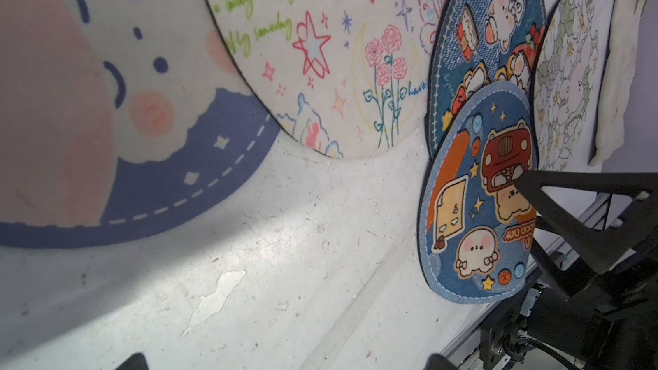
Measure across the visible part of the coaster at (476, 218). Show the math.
Physical size ≈ 18.9 cm
Edge pixels: (472, 303), (483, 86)
Apparent size = √((483 - 472)² + (303 - 86)²) = 217 px
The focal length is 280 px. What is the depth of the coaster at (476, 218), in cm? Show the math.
Depth = focal length × physical size / apparent size = 280 × 18.9 / 217 = 24.4 cm
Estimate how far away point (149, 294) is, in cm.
11.9
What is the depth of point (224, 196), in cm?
12.7
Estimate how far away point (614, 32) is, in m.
0.331
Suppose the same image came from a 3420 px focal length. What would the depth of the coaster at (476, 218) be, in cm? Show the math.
Depth = focal length × physical size / apparent size = 3420 × 18.9 / 217 = 297.9 cm
